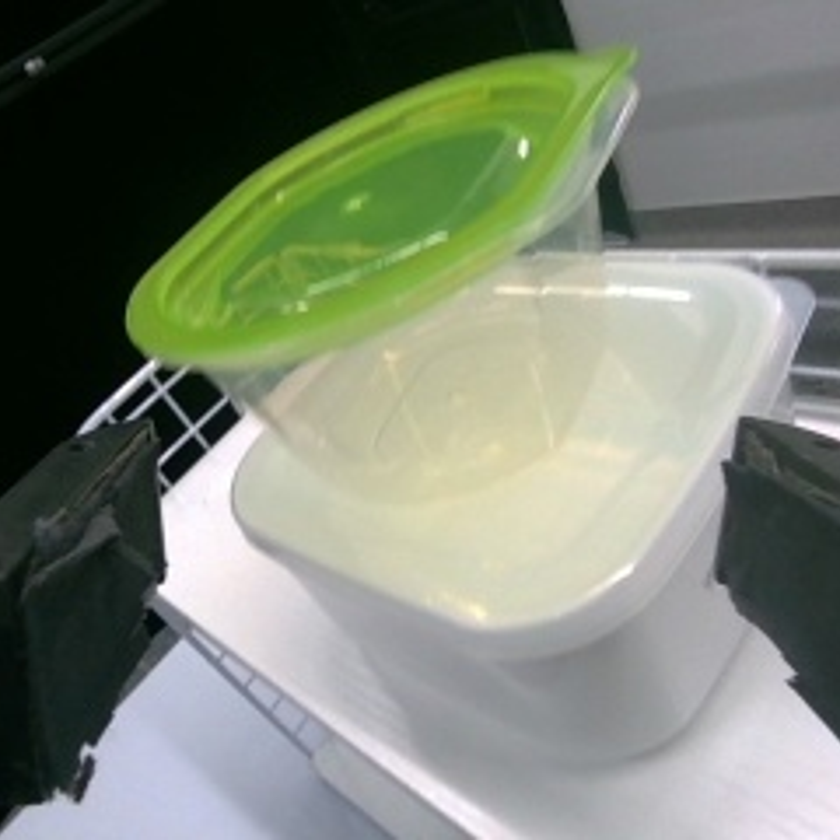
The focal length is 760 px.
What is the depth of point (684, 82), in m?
1.626
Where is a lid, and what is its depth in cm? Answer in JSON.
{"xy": [519, 565], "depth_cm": 14.5}
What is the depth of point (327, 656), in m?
0.234
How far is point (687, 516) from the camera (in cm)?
14.2
